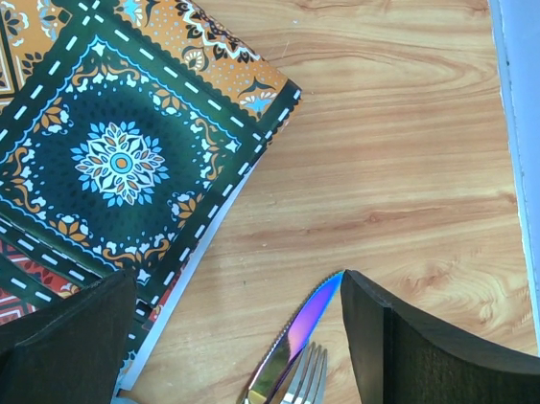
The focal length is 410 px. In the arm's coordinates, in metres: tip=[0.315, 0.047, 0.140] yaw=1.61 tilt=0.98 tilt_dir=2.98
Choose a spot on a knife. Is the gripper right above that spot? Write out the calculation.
Knife: at (275, 366)
Spot straight below the gripper: (189, 273)
Error right in the picture ≈ 0.060 m
Error up in the picture ≈ -0.063 m
Picture right, in the arm's axes = (cos(yaw), sin(yaw)) = (cos(1.61), sin(1.61)) = (-0.039, 0.999)
Picture up, in the arm's axes = (-sin(yaw), cos(yaw)) = (-0.999, -0.039)
Move = error right × picture right + error up × picture up = 0.060 × (-0.039, 0.999) + (-0.063) × (-0.999, -0.039) = (0.061, 0.062) m
Goal = tip + move = (0.315, 0.047) + (0.061, 0.062) = (0.376, 0.109) m
Length of the move = √(0.061² + 0.062²) = 0.087 m
Lined up (within 0.02 m)? 0.087 ≥ 0.02, so no
